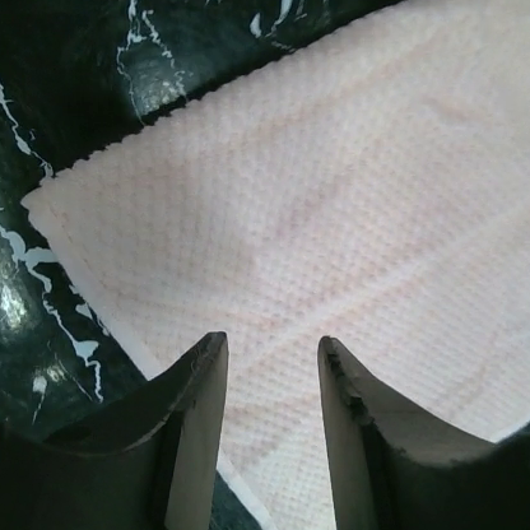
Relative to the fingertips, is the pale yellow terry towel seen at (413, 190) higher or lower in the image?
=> higher
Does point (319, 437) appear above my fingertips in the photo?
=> no
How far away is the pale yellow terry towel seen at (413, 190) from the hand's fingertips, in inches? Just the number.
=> 3.7
